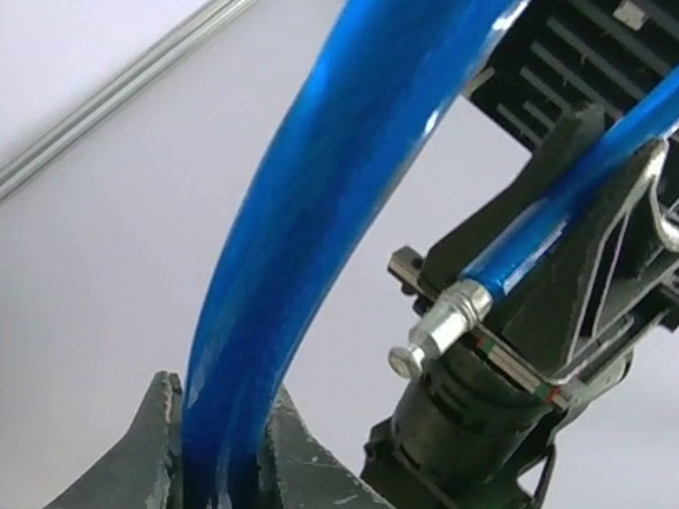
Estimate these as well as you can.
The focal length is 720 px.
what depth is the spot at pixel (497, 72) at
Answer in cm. roughly 301.2 cm
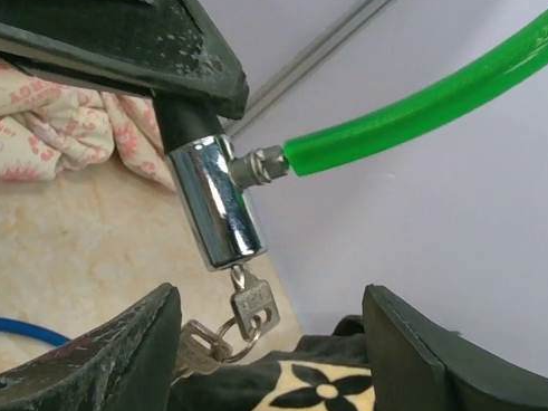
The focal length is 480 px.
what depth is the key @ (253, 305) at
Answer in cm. roughly 14.3 cm
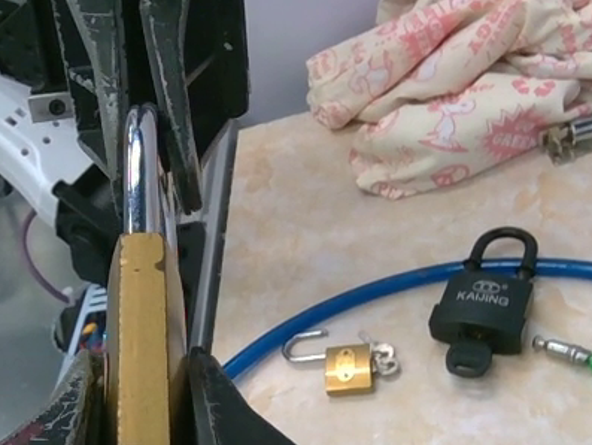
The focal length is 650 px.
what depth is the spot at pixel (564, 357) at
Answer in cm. roughly 42.4 cm
